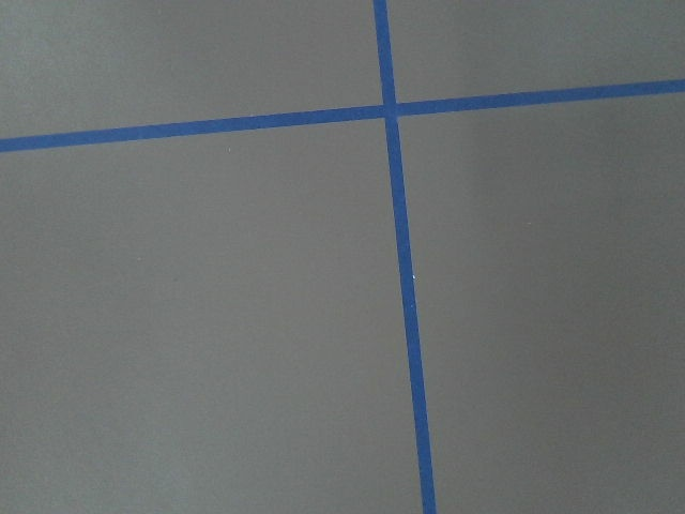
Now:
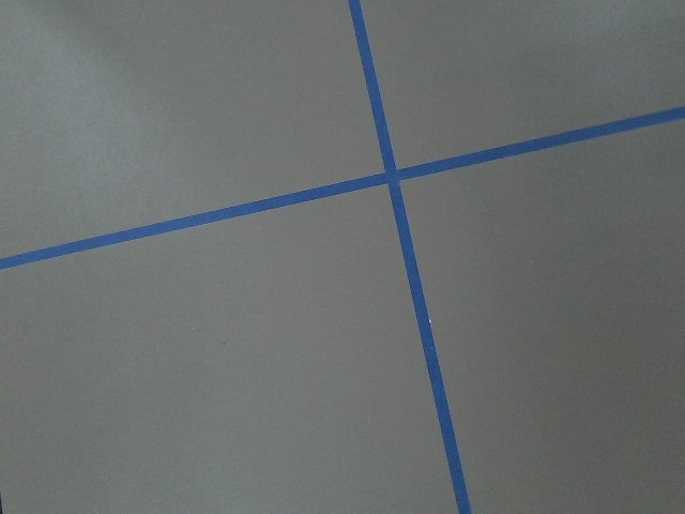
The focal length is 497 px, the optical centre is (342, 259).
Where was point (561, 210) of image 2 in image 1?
[563, 170]
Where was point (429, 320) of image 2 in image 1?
[413, 273]
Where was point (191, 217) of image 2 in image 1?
[152, 127]
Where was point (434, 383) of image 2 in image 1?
[409, 340]
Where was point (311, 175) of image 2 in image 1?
[300, 96]
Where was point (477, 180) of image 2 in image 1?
[481, 127]
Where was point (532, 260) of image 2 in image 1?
[527, 220]
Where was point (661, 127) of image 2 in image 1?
[673, 97]
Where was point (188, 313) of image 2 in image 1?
[141, 238]
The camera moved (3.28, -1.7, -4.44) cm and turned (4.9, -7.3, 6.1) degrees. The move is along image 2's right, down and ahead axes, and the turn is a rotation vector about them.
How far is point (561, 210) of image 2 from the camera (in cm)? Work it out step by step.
In image 1: (563, 170)
Lens distortion: small
Corrected for the turn = (563, 170) rotated by (-4.9, 7.3, -6.1) degrees = (631, 181)
Parallax in x = 631 - 561 = 70 px
Pixels from centre = 631 - 342 = 289 px
Depth = (focal length × move right - pixels from centre × move ahead) / parallax = (497 × 3.28 - 289 × (-4.44)) / 70 = (1630.16 - (-1283.16)) / 70 = 2913.32 / 70 = 41.6 cm
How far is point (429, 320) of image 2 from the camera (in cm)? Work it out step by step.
In image 1: (413, 273)
Lens distortion: small
Corrected for the turn = (413, 273) rotated by (-4.9, 7.3, -6.1) degrees = (483, 305)
Parallax in x = 483 - 429 = 54 px
Pixels from centre = 483 - 342 = 141 px
Depth = (focal length × move right - pixels from centre × move ahead) / parallax = (497 × 3.28 - 141 × (-4.44)) / 54 = (1630.16 - (-626.04)) / 54 = 2256.2 / 54 = 41.8 cm
